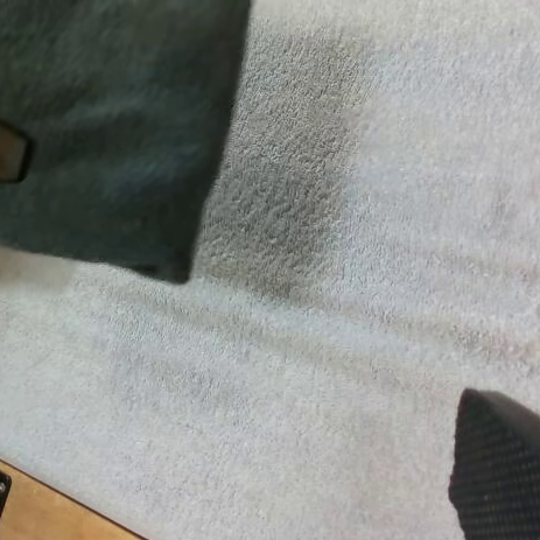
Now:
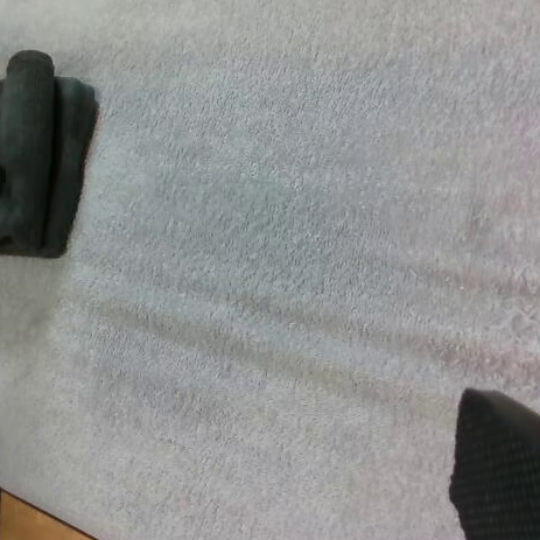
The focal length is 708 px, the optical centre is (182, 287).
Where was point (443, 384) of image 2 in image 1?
[465, 371]
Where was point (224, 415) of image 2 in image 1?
[242, 400]
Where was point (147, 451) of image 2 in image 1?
[165, 435]
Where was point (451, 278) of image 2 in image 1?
[475, 264]
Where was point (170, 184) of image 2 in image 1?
hidden
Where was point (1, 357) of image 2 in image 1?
[20, 340]
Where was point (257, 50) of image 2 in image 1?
[279, 32]
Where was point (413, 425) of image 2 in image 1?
[434, 412]
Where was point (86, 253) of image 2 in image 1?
hidden
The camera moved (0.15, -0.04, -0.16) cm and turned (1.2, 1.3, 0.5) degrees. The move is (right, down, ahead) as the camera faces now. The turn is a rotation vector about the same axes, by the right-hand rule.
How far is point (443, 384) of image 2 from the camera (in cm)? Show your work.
Match in image 1: (465, 371)
Lens distortion: small
With the camera's turn undone = (465, 371) rotated by (-1.2, -1.3, -0.5) degrees = (448, 383)
Parallax in x = 448 - 443 = 5 px, too small to triangulate
Depth: about 36.3 cm
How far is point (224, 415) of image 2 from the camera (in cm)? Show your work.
Match in image 1: (242, 400)
Lens distortion: small
With the camera's turn undone = (242, 400) rotated by (-1.2, -1.3, -0.5) degrees = (227, 415)
Parallax in x = 227 - 224 = 3 px, too small to triangulate
Depth: about 43.5 cm
